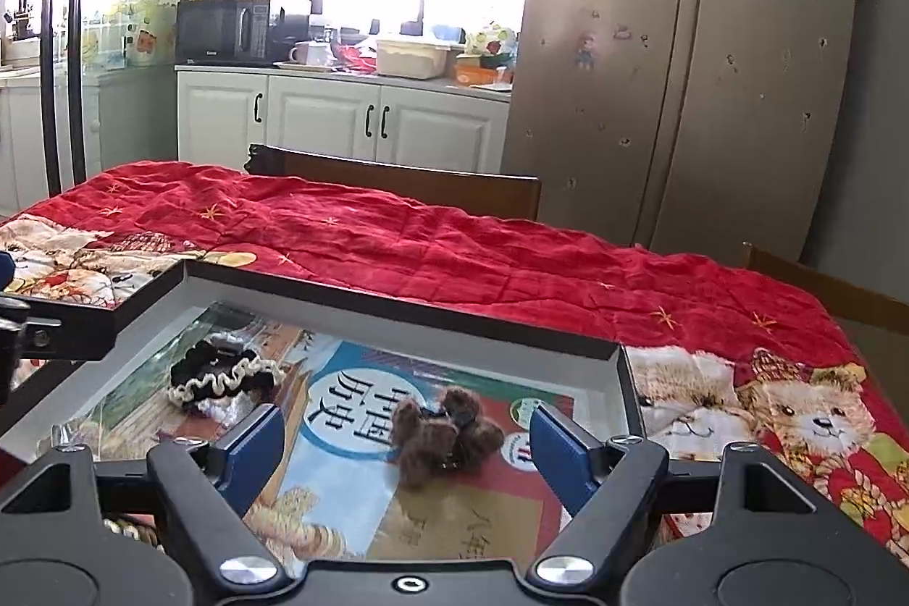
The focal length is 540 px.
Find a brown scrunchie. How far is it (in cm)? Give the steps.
Pixel: (445, 428)
Endpoints: (393, 448), (492, 421)
Size in pixels = sqrt((492 - 393)^2 + (448 - 421)^2) = 103 px
Real size ≈ 5.1 cm
Distance from the camera = focal length * real size / size in pixels = 540 * 5.1 / 103 = 26.7 cm
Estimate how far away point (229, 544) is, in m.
0.06
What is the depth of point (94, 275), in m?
0.42
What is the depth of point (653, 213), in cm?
132.2
